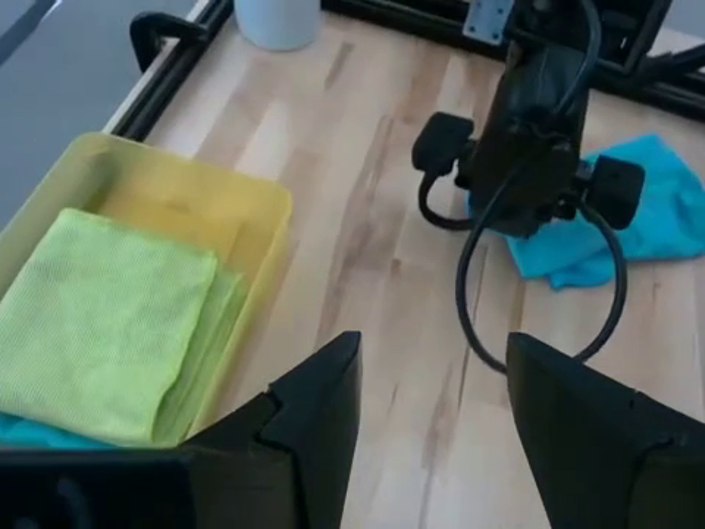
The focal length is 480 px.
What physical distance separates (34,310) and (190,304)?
103 mm

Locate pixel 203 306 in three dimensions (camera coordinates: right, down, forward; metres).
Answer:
(-0.110, 0.031, 0.363)

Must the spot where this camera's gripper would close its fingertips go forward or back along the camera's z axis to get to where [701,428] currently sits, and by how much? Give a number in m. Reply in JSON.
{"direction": "back", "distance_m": 0.049}

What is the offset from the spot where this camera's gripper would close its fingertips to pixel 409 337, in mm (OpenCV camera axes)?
(31, 44, 309)

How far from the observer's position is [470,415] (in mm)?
388

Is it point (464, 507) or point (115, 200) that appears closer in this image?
point (464, 507)

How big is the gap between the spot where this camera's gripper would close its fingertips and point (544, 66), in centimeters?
21.3

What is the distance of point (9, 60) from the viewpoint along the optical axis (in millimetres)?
1659

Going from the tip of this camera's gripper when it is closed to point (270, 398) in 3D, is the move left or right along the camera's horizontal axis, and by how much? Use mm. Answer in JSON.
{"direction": "left", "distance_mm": 31}

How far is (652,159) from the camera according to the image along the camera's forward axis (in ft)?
1.70

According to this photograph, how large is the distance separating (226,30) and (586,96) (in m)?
0.46

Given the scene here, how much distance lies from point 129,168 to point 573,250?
41.5cm

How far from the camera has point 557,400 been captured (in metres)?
0.08

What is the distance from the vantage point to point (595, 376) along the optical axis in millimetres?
76

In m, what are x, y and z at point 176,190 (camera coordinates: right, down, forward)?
(-0.158, -0.067, 0.446)

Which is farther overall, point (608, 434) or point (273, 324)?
point (273, 324)

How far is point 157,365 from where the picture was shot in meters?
0.34

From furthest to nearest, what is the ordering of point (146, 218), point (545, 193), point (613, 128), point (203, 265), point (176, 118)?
1. point (613, 128)
2. point (176, 118)
3. point (146, 218)
4. point (203, 265)
5. point (545, 193)

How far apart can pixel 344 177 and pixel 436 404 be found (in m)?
0.24

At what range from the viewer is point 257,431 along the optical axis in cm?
6.3

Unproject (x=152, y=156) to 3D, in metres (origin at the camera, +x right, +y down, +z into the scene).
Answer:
(-0.169, -0.091, 0.416)

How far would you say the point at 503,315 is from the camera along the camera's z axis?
1.420 feet

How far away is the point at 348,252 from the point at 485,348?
0.15 meters

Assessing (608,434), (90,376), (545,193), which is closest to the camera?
(608,434)

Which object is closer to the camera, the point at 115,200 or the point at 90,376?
the point at 90,376

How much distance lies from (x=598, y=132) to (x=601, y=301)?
0.23 meters

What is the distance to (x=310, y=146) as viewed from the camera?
0.51m
